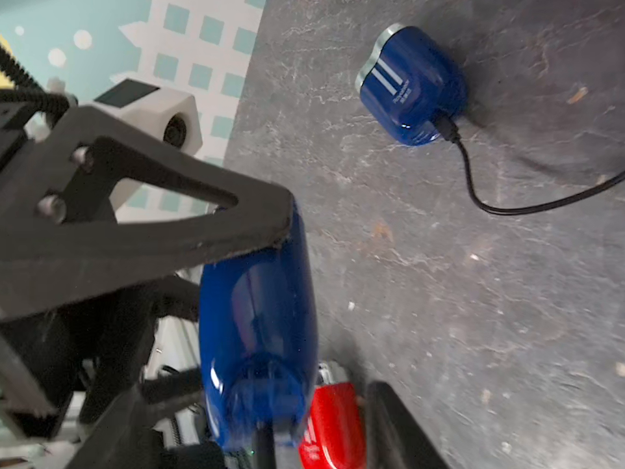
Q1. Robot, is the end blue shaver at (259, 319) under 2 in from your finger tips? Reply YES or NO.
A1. YES

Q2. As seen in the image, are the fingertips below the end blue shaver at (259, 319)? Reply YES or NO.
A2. YES

